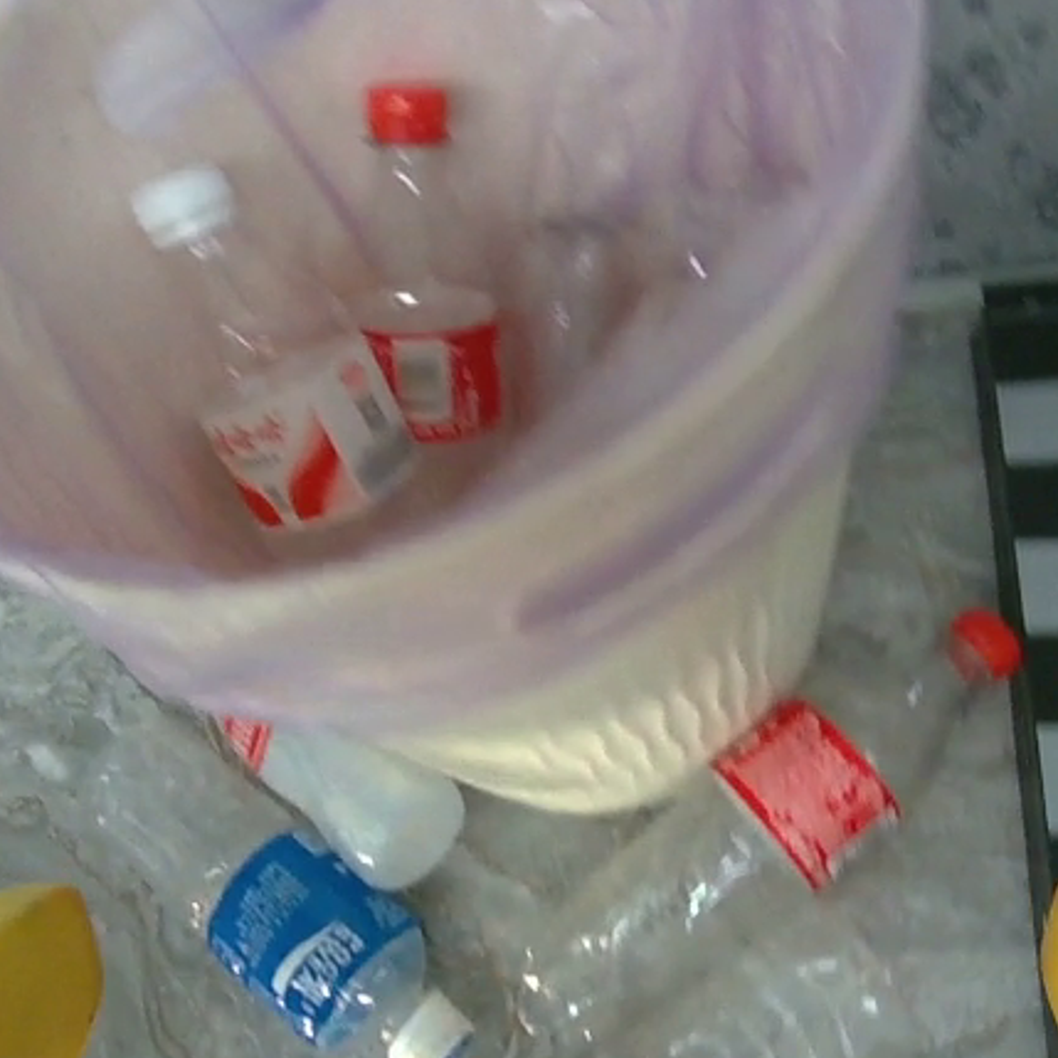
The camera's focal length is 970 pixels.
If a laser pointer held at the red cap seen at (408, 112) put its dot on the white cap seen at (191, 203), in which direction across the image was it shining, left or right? Left
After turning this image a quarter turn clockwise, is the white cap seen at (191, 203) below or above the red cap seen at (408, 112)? Above
